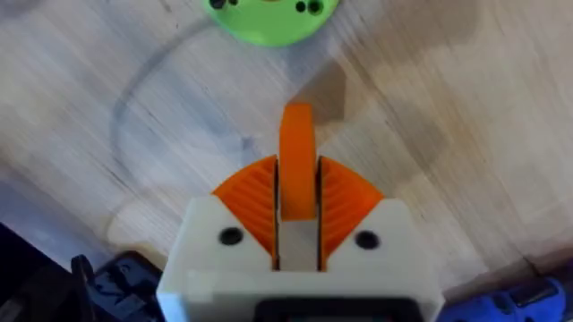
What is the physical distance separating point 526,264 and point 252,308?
30.5 centimetres

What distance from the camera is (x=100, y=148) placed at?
0.826 feet

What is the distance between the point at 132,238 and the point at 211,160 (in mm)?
108

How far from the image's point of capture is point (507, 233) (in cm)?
29.0

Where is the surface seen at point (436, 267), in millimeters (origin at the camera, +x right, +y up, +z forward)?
(136, -104, 305)

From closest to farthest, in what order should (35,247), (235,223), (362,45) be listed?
(235,223) → (362,45) → (35,247)

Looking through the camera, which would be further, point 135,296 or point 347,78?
point 135,296

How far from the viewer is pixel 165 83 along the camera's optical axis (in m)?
0.232

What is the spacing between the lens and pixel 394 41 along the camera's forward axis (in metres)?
0.223

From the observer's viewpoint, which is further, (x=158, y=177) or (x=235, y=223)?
(x=158, y=177)

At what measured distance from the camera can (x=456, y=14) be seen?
21.6cm

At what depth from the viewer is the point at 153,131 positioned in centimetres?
24.7

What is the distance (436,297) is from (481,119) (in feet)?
0.598

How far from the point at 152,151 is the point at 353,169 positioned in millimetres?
158

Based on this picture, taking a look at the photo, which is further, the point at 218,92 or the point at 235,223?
the point at 218,92

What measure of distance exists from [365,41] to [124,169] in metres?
0.206

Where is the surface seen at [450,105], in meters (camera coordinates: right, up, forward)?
(0.118, 0.038, 0.241)

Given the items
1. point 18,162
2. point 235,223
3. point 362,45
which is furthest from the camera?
point 18,162

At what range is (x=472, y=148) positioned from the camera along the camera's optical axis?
0.255 metres

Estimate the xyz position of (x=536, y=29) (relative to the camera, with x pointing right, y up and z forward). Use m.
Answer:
(0.165, 0.086, 0.220)

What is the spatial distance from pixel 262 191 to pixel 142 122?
13.0 cm

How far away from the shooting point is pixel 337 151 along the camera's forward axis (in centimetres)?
25.6

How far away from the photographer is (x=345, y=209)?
156 millimetres
